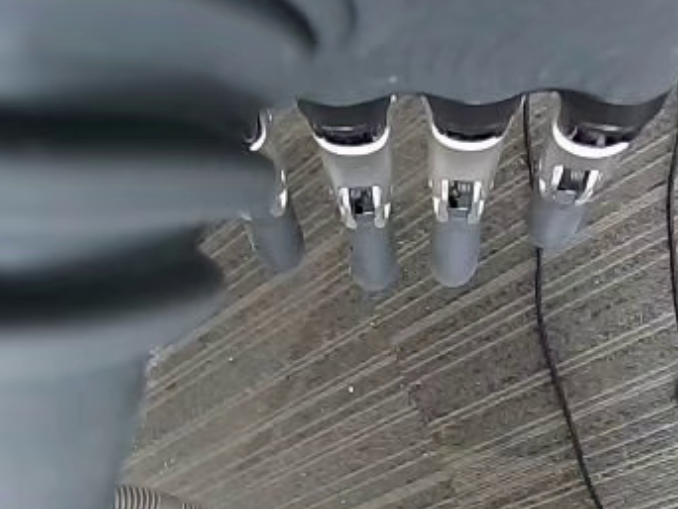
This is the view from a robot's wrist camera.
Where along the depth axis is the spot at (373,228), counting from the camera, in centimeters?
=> 17.3 centimeters.
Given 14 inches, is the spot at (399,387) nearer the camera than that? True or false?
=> False.
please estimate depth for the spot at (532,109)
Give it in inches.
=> 24.6 inches.
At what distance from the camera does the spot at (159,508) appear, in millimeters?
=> 472 millimeters.
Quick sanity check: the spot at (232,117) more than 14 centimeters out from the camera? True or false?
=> False.
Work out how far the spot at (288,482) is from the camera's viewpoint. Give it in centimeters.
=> 74.3 centimeters.
